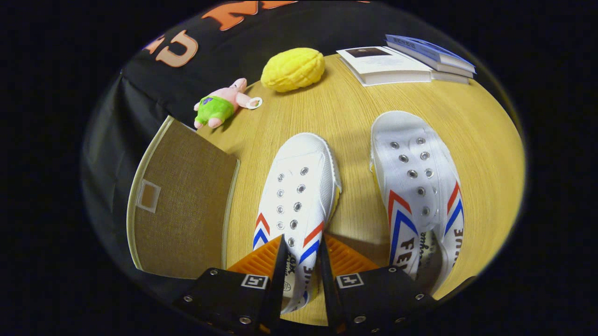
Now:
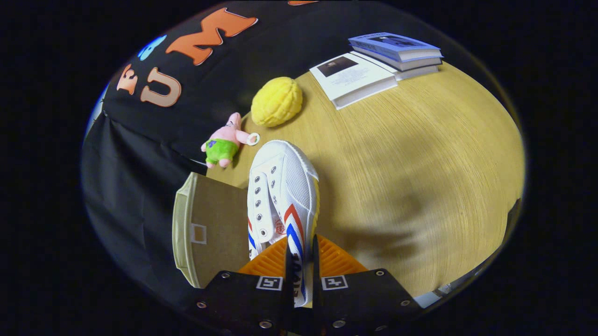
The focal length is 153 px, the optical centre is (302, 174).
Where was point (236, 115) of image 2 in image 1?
[243, 80]
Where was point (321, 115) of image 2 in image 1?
[343, 88]
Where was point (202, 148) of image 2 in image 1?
[196, 107]
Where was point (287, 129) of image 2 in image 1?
[298, 95]
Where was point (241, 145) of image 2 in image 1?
[239, 108]
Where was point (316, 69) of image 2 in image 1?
[344, 52]
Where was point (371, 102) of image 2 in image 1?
[404, 88]
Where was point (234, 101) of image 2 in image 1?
[245, 68]
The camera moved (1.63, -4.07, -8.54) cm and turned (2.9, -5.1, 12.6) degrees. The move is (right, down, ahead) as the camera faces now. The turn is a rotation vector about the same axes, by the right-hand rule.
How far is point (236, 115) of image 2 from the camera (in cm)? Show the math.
In image 1: (243, 80)
Lens distortion: too large to triangulate
Depth ≈ 62.3 cm
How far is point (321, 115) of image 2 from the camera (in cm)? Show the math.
In image 1: (343, 88)
Lens distortion: too large to triangulate
Depth ≈ 35.8 cm
